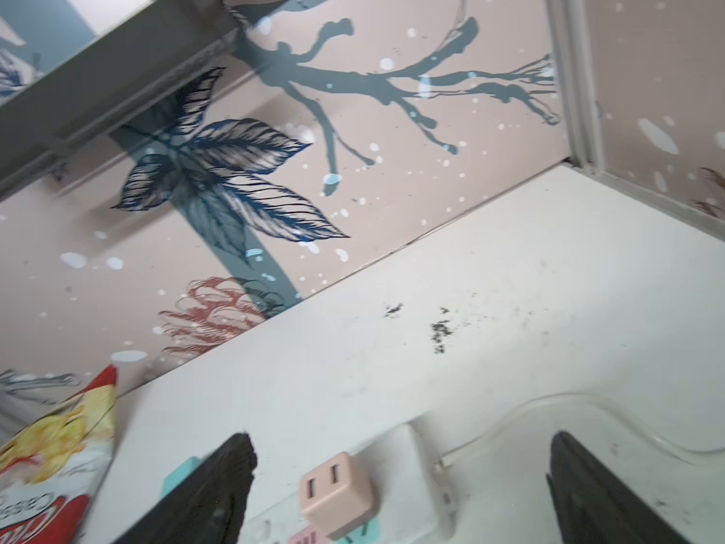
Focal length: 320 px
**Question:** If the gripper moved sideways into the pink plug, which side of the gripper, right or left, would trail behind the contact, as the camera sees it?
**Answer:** Right.

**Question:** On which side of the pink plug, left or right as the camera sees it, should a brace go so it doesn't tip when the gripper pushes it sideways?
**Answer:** Left.

